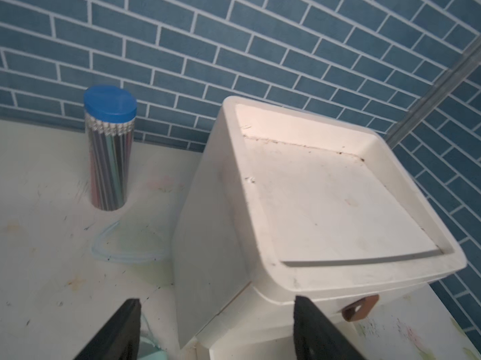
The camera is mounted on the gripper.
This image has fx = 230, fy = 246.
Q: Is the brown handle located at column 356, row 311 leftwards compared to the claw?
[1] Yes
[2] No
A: [2] No
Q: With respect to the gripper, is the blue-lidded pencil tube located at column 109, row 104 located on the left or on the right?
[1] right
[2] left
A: [2] left
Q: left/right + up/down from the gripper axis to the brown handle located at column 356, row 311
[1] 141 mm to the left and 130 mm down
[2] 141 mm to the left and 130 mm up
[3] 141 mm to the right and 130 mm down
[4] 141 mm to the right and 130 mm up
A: [3] 141 mm to the right and 130 mm down
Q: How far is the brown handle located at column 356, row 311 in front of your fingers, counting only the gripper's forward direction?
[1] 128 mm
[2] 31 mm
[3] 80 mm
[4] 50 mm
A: [3] 80 mm
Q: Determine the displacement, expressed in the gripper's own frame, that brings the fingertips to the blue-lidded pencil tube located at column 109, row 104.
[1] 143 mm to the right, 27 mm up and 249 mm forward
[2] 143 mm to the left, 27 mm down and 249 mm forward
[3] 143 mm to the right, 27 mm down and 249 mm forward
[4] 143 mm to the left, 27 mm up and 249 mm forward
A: [4] 143 mm to the left, 27 mm up and 249 mm forward
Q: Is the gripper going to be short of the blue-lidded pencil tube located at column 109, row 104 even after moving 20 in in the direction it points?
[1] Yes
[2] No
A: [2] No
